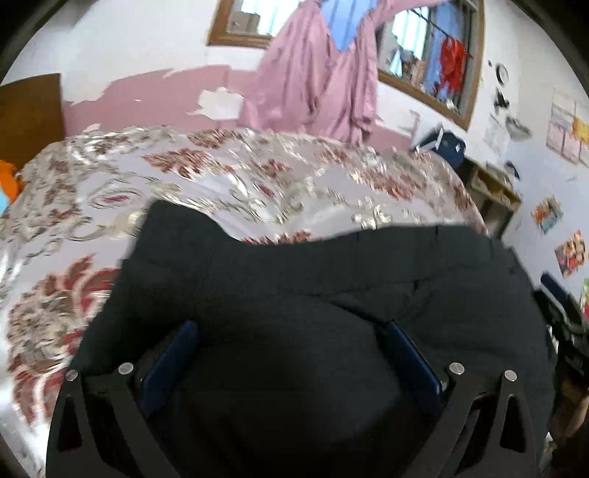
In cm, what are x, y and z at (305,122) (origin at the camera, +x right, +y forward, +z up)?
(7.1, 98.4, 65.5)

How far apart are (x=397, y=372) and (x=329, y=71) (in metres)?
1.211

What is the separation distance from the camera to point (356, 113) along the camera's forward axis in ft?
3.060

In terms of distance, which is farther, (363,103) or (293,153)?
(363,103)

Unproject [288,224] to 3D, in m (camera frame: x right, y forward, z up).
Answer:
(-0.005, 0.404, 0.055)

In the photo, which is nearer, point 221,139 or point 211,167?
point 211,167

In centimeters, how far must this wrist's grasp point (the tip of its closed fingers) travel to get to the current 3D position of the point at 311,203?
32.1

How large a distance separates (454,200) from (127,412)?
114.0cm

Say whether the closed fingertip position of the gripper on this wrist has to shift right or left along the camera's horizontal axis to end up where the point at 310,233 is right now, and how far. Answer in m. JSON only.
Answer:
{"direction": "right", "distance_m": 0.032}

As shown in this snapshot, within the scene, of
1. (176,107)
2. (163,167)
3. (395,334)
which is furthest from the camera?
(176,107)

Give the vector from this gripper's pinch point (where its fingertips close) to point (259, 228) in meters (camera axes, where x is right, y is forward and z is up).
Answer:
(-0.050, 0.229, 0.078)

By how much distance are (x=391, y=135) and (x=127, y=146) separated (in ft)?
4.384

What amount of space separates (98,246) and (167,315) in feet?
0.435

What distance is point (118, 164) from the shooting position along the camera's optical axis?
1.068 ft

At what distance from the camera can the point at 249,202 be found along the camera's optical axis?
39.9cm

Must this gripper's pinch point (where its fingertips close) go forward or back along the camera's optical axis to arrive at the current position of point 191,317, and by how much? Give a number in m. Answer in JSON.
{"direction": "back", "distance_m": 0.021}

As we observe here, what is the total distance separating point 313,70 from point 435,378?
116.9 cm

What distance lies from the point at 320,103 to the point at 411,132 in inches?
25.49

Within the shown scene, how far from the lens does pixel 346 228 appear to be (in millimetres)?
379

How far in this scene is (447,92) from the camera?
96.7cm

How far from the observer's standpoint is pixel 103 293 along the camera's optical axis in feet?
0.424

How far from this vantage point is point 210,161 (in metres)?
0.411

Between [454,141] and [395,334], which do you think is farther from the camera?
[454,141]

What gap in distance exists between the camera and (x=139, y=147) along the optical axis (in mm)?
580

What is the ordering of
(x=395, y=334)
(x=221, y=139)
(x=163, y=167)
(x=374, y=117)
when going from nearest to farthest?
(x=395, y=334)
(x=163, y=167)
(x=221, y=139)
(x=374, y=117)

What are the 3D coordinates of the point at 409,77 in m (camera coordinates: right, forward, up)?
(0.713, 0.907, 1.071)

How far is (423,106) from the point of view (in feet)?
3.308
